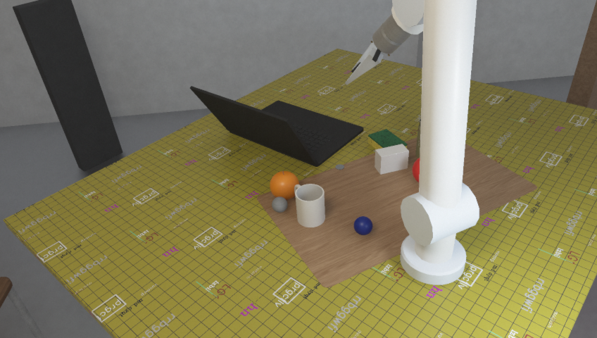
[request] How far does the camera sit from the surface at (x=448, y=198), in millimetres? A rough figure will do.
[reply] Close to 824 millimetres.
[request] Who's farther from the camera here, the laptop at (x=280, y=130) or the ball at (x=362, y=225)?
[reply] The laptop is farther.
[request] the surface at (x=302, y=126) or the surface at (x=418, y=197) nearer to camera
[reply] The surface at (x=418, y=197).
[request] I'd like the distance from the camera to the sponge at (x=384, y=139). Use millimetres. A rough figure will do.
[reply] 1316 millimetres from the camera.
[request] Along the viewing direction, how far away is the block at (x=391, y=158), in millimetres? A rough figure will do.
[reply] Roughly 1209 millimetres from the viewpoint.
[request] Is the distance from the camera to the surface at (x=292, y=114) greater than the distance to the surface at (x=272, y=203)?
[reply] Yes
